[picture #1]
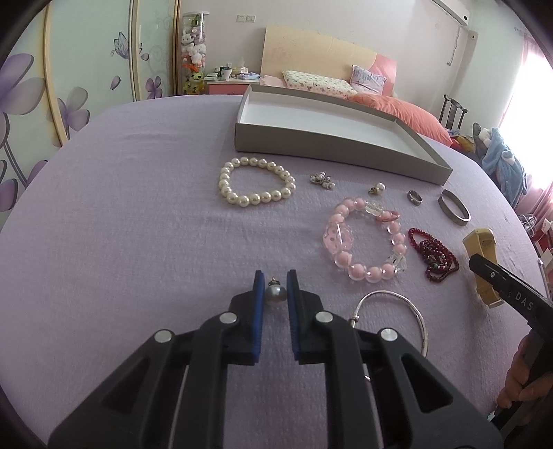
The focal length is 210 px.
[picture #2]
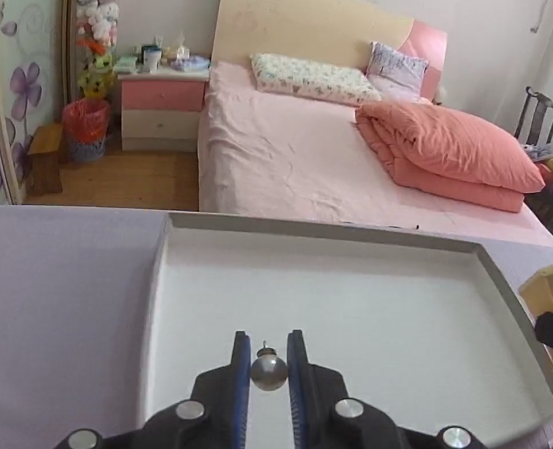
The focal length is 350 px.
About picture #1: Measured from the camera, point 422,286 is 14.1 cm away.
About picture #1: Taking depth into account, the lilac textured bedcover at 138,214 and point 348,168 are 22.3 cm apart.
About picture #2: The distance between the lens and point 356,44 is 189.1 cm.
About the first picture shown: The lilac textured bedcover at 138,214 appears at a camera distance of 15.1 cm.
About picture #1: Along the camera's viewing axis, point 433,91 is 179.8 cm out.
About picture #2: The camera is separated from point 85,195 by 143.4 cm.
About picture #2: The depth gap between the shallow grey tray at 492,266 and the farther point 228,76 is 134.7 cm.
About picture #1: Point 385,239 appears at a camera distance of 16.7 cm.
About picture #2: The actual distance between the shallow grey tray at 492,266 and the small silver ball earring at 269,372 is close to 30.4 cm.
